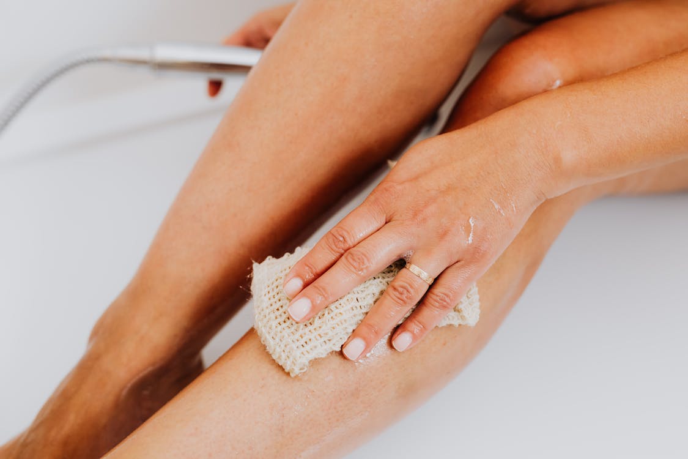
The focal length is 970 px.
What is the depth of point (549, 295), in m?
0.737
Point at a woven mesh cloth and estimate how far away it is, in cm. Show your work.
Position in the image: (329, 319)
Endpoints: (255, 317), (478, 305)
Size in the image = sqrt((478 - 255)^2 + (317 - 305)^2) = 223 px
True size: about 12.8 cm
Depth = focal length * true size / size in the image = 970 * 12.8 / 223 = 55.7 cm
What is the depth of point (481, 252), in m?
0.552
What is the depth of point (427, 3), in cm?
59.6
